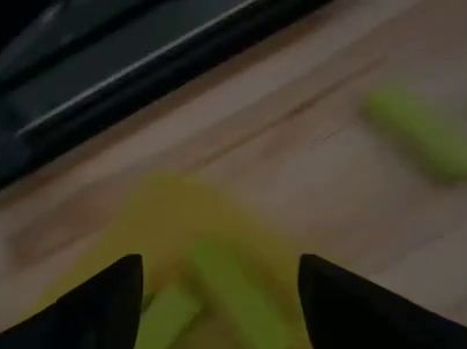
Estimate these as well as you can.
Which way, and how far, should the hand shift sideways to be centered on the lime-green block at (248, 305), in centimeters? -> About 2.2cm right.
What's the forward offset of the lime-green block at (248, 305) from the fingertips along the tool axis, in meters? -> I'd say 0.077m.
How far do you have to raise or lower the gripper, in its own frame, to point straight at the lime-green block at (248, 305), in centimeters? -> Shift 6.3cm down.
